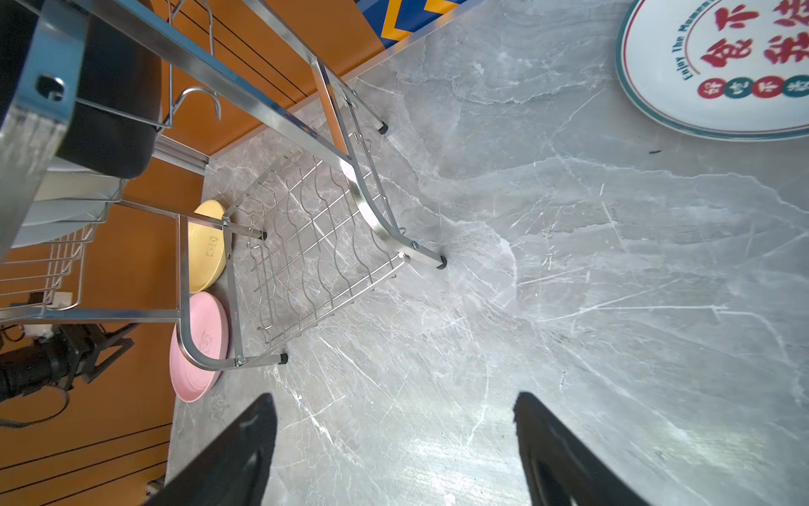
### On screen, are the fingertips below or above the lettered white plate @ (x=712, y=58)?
below

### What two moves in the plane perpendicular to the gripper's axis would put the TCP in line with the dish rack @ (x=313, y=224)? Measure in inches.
left 5.4 in, down 4.2 in

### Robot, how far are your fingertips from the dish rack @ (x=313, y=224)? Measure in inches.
about 17.2 in

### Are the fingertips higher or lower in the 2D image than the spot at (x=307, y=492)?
higher

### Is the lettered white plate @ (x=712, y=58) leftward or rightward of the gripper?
right

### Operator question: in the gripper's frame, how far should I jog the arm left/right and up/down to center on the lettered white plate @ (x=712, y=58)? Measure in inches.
right 11.5 in, up 4.4 in

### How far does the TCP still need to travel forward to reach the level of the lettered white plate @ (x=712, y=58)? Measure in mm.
about 236 mm

